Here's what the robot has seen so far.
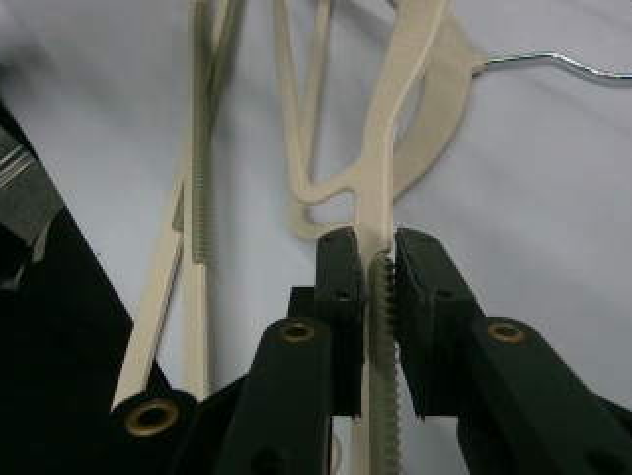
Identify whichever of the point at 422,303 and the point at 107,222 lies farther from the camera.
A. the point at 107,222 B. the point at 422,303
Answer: A
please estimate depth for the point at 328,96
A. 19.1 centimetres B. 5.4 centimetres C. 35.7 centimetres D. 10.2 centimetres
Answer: A
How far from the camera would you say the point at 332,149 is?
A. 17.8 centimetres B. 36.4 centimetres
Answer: A
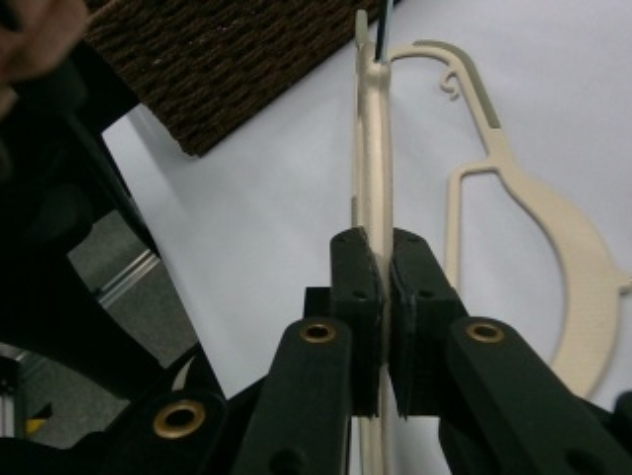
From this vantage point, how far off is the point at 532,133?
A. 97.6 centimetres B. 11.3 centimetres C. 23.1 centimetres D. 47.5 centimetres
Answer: C
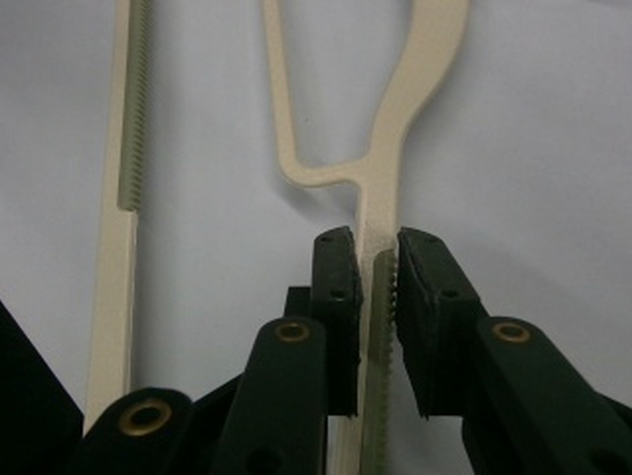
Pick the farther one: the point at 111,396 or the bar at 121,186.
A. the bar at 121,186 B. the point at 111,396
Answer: A
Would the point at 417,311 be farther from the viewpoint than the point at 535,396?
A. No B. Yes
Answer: B
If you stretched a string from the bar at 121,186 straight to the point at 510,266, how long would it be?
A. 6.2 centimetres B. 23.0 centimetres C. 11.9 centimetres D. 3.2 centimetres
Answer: C
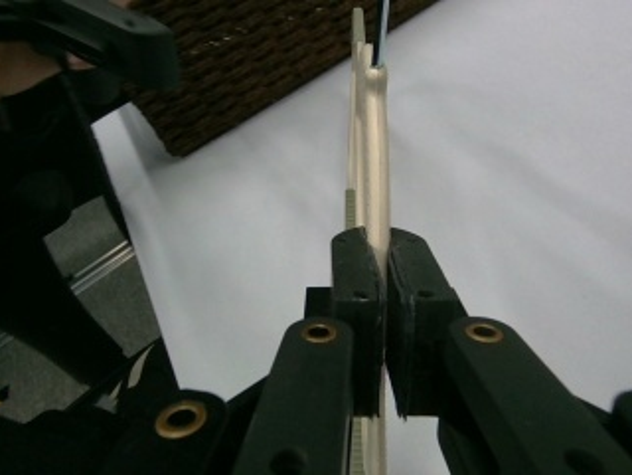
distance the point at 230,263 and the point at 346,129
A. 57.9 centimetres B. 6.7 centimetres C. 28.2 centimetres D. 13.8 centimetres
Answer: D
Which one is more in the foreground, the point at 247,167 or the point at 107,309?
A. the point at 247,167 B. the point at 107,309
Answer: A
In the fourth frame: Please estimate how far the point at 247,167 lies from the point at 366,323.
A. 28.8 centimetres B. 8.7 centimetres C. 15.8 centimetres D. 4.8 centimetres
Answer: A
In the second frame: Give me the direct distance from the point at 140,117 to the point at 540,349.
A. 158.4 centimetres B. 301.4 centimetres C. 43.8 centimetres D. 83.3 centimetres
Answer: C
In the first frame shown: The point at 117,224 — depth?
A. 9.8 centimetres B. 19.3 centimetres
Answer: B
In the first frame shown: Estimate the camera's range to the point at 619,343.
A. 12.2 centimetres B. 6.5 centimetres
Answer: A
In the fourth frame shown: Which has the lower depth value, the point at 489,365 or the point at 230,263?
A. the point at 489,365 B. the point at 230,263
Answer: A
